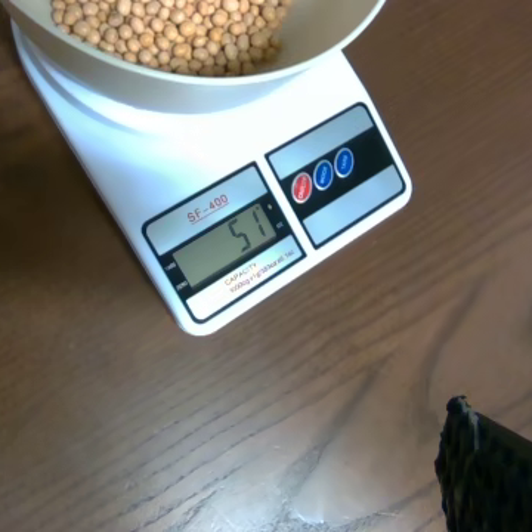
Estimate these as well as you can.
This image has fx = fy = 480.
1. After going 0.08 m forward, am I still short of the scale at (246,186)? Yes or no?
Yes
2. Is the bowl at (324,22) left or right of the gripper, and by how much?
0.044 m right
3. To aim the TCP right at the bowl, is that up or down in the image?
Up
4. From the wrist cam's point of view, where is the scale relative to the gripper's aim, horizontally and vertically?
0.016 m right; 0.003 m up
